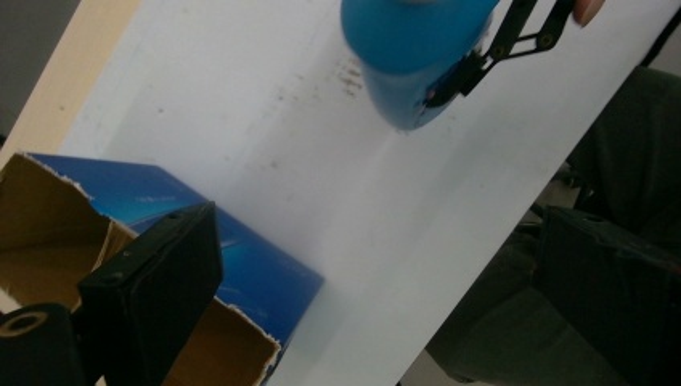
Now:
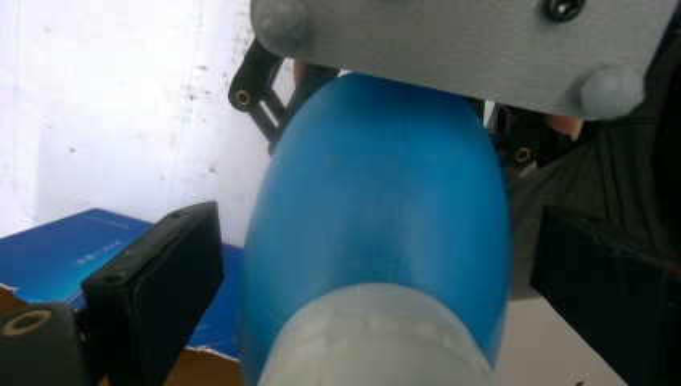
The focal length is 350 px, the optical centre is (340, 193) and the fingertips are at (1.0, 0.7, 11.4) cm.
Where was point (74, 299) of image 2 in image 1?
[134, 225]
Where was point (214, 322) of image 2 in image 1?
[243, 288]
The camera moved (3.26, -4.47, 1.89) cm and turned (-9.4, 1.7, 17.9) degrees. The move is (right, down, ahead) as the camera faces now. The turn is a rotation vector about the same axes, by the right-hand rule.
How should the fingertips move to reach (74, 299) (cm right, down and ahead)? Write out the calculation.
Same point in image 1: (134, 225)
Lens distortion: small
Without the rotation = (134, 225) rotated by (9.4, -1.7, -17.9) degrees = (135, 232)
Shift in y = 232 - 299 = -67 px
Pixels from centre = 232 - 193 = 39 px
Depth = (focal length * move down - pixels from centre * move ahead) / shift = (350 * (-4.47) - 39 * 1.89) / (-67) = (-1564.5 - 73.71) / (-67) = -1638.21 / (-67) = 24.5 cm
Right of the camera ≈ -18.9 cm
Down from the camera ≈ 7.6 cm
From the fingertips = (right, down, depth) - fingertips = (-18.9, 7.6, 24.5) - (1.0, 0.7, 11.4) = (-19.9, 6.9, 13.1) cm
Between the fingers? no
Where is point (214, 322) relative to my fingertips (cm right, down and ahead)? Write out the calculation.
Same point in image 1: (243, 288)
Lens distortion: small
Without the rotation = (243, 288) rotated by (9.4, -1.7, -17.9) degrees = (260, 256)
Shift in y = 256 - 322 = -66 px
Pixels from centre = 256 - 193 = 63 px
Depth = (focal length * move down - pixels from centre * move ahead) / shift = (350 * (-4.47) - 63 * 1.89) / (-66) = (-1564.5 - 119.07) / (-66) = -1683.57 / (-66) = 25.5 cm
Right of the camera ≈ -9.3 cm
Down from the camera ≈ 9.5 cm
From the fingertips = (right, down, depth) - fingertips = (-9.3, 9.5, 25.5) - (1.0, 0.7, 11.4) = (-10.3, 8.8, 14.1) cm
Between the fingers? no
